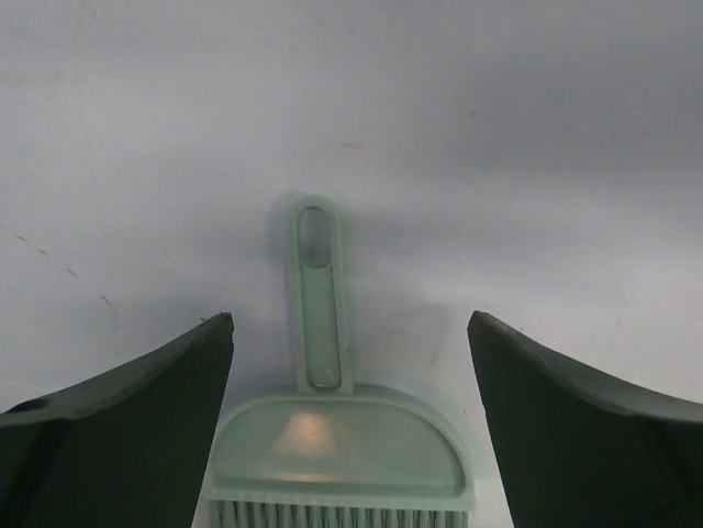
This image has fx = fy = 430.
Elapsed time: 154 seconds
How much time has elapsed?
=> 154 seconds
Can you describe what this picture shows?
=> A pale green hand brush with bristles lies on a light, slightly marked surface, with two dark gripper fingers reaching in from the left and right.
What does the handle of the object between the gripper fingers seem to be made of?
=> Smooth, hard plastic
What is the distance between the camera and the brush near column 342, row 444 (inches)? A rough figure will do.
=> 7
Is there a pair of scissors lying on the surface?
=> No, there are no scissors on the surface.
